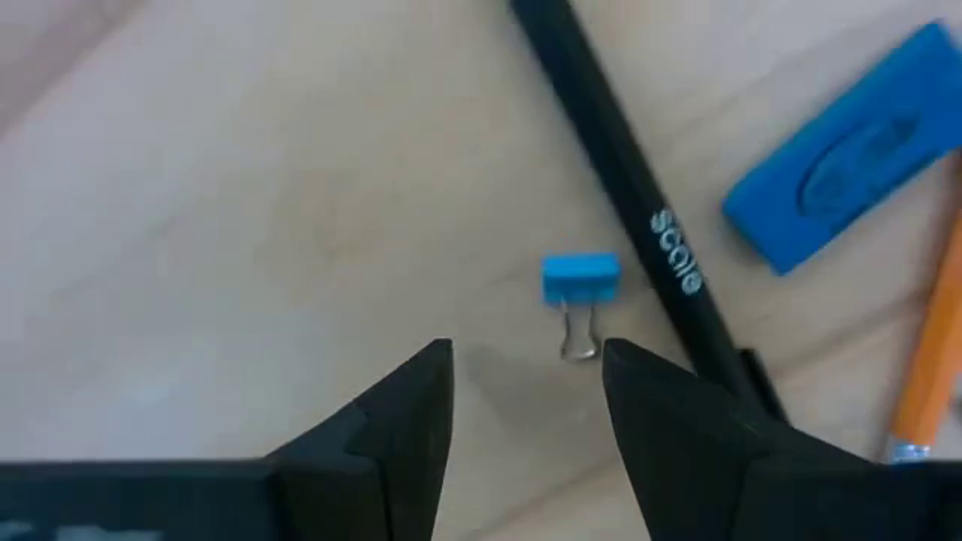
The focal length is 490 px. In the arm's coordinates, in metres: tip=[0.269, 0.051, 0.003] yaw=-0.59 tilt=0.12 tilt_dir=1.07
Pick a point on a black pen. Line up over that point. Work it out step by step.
Black pen: pixel (633, 226)
Spot straight below the gripper: (528, 351)
Error right in the picture ≈ 0.020 m
Error up in the picture ≈ 0.031 m
Picture right, in the arm's axes = (cos(yaw), sin(yaw)) = (cos(-0.59), sin(-0.59)) = (0.831, -0.556)
Picture up, in the arm's axes = (-sin(yaw), cos(yaw)) = (0.556, 0.831)
Move = error right × picture right + error up × picture up = 0.020 × (0.831, -0.556) + 0.031 × (0.556, 0.831) = (0.034, 0.015) m
Target = tip + move = (0.269, 0.051) + (0.034, 0.015) = (0.303, 0.066) m
Distance to move = √(0.034² + 0.015²) = 0.037 m
Lined up to begin with (within 0.02 m)? 0.037 ≥ 0.02, so no
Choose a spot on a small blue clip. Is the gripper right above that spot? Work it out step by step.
Small blue clip: pixel (579, 298)
Spot straight below the gripper: (528, 351)
Error right in the picture ≈ 0.011 m
Error up in the picture ≈ 0.014 m
Picture right, in the arm's axes = (cos(yaw), sin(yaw)) = (cos(-0.59), sin(-0.59)) = (0.831, -0.556)
Picture up, in the arm's axes = (-sin(yaw), cos(yaw)) = (0.556, 0.831)
Move = error right × picture right + error up × picture up = 0.011 × (0.831, -0.556) + 0.014 × (0.556, 0.831) = (0.017, 0.006) m
Target = tip + move = (0.269, 0.051) + (0.017, 0.006) = (0.286, 0.057) m
Distance to move = √(0.017² + 0.006²) = 0.018 m
Lined up (within 0.02 m)? 0.018 < 0.02, so yes
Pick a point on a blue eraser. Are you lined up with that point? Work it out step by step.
Blue eraser: pixel (842, 151)
Spot straight below the gripper: (528, 351)
Error right in the picture ≈ 0.059 m
Error up in the picture ≈ 0.045 m
Picture right, in the arm's axes = (cos(yaw), sin(yaw)) = (cos(-0.59), sin(-0.59)) = (0.831, -0.556)
Picture up, in the arm's axes = (-sin(yaw), cos(yaw)) = (0.556, 0.831)
Move = error right × picture right + error up × picture up = 0.059 × (0.831, -0.556) + 0.045 × (0.556, 0.831) = (0.074, 0.005) m
Target = tip + move = (0.269, 0.051) + (0.074, 0.005) = (0.343, 0.056) m
Distance to move = √(0.074² + 0.005²) = 0.074 m
Lined up (within 0.02 m)? 0.074 ≥ 0.02, so no
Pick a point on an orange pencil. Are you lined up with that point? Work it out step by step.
Orange pencil: pixel (932, 361)
Spot straight below the gripper: (528, 351)
Error right in the picture ≈ 0.089 m
Error up in the picture ≈ 0.000 m
Picture right, in the arm's axes = (cos(yaw), sin(yaw)) = (cos(-0.59), sin(-0.59)) = (0.831, -0.556)
Picture up, in the arm's axes = (-sin(yaw), cos(yaw)) = (0.556, 0.831)
Move = error right × picture right + error up × picture up = 0.089 × (0.831, -0.556) + 0.000 × (0.556, 0.831) = (0.074, -0.049) m
Target = tip + move = (0.269, 0.051) + (0.074, -0.049) = (0.343, 0.002) m
Distance to move = √(0.074² + (-0.049)²) = 0.089 m
Lined up (within 0.02 m)? 0.089 ≥ 0.02, so no
